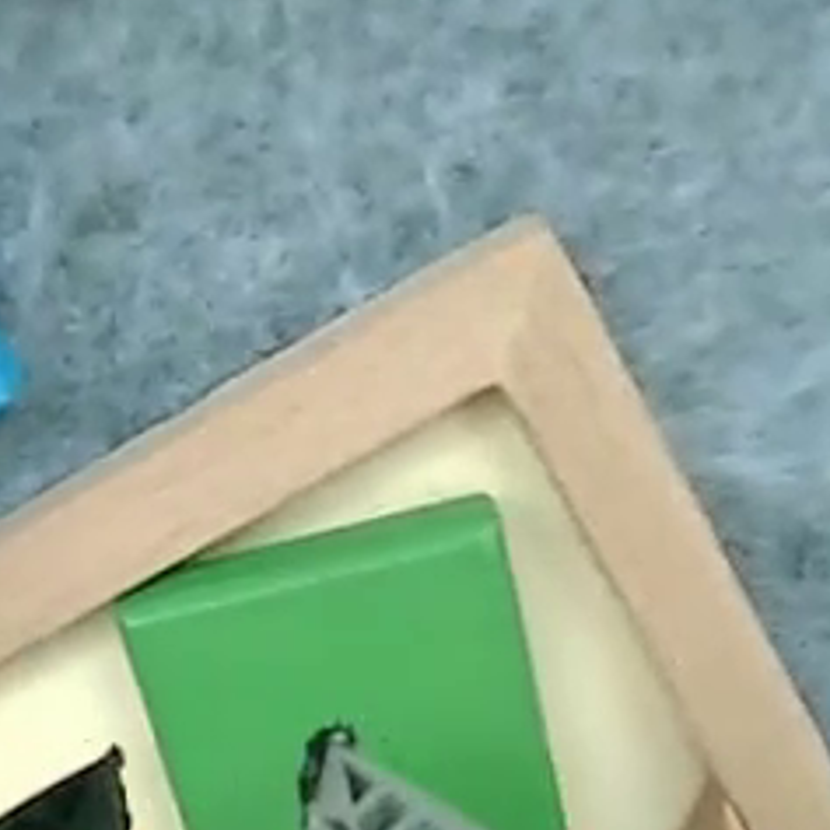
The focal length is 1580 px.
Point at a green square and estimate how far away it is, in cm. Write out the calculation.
Pixel: (376, 628)
Edge pixels: (163, 755), (530, 665)
Size in the image = sqrt((530 - 163)**2 + (755 - 665)**2) = 378 px
Actual size ~ 3.5 cm
Distance from the camera = focal length * actual size / size in the image = 1580 * 3.5 / 378 = 14.6 cm
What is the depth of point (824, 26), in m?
0.131
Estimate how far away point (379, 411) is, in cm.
13.5
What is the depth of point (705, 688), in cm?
14.8
